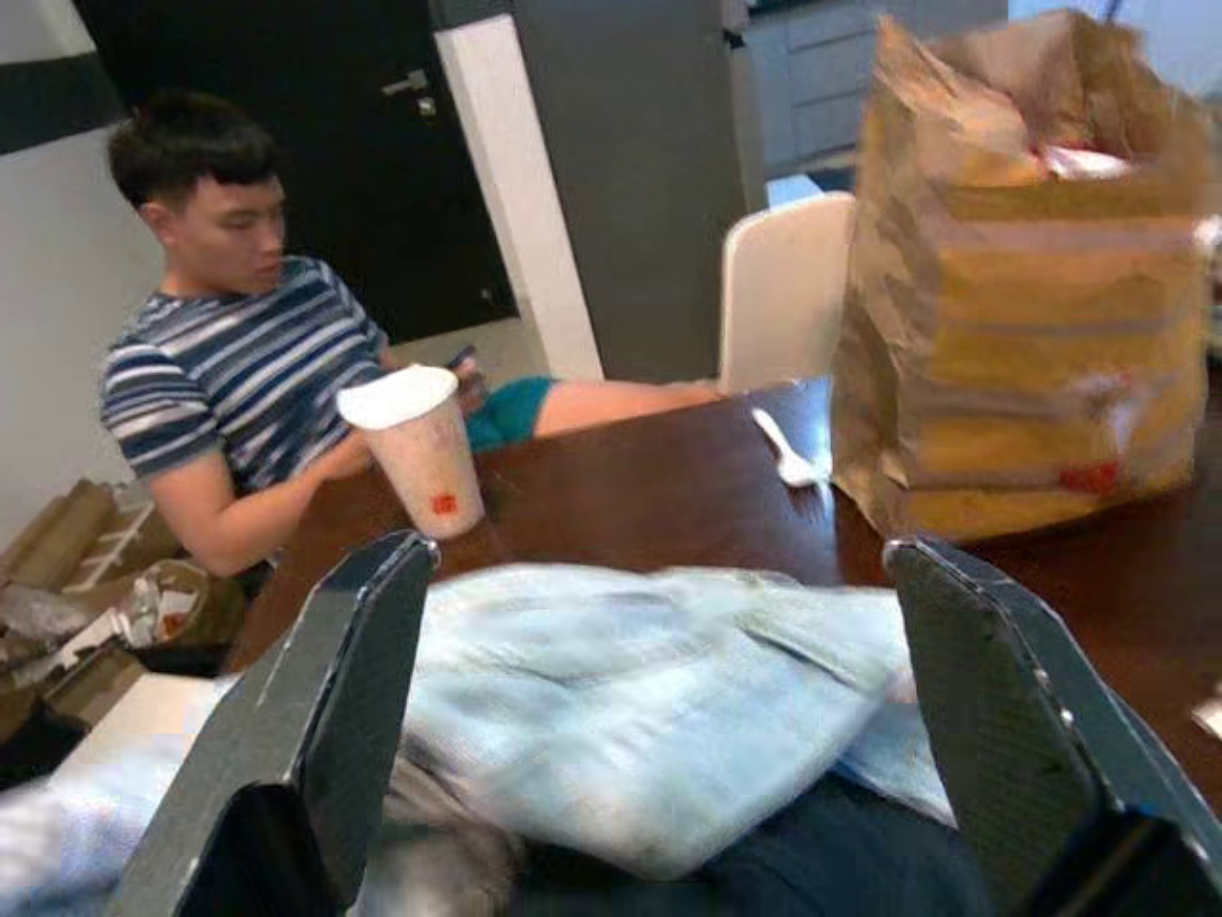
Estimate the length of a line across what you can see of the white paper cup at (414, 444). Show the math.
Physical size ≈ 14.4 cm
Endpoints: (391, 375), (446, 538)
Apparent size = sqrt((446 - 391)^2 + (538 - 375)^2) = 172 px
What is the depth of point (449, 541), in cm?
61.9
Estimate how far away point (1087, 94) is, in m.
0.386
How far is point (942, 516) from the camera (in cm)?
44.4
